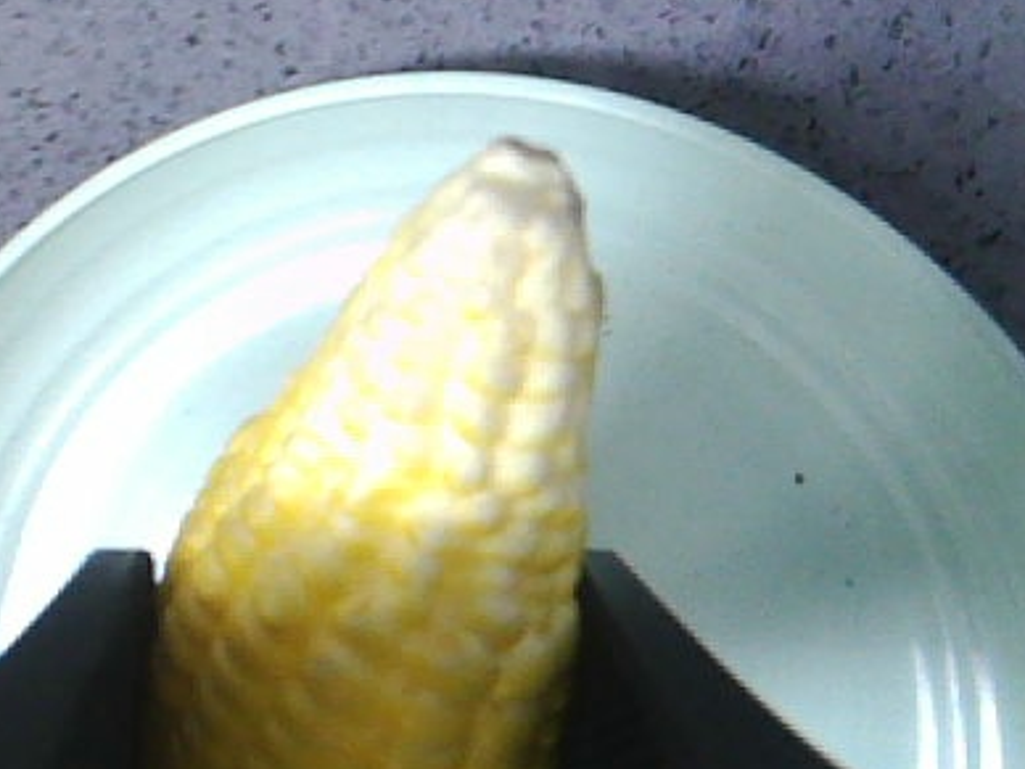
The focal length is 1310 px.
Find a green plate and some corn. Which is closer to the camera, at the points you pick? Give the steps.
Green plate: pixel (849, 482), depth ~ 18.4 cm
Corn: pixel (368, 598), depth ~ 9.8 cm
Compare the depths: 9.8 < 18.4
Closer: corn
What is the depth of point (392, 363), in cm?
9.9
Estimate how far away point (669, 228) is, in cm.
18.7
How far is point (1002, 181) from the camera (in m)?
0.200
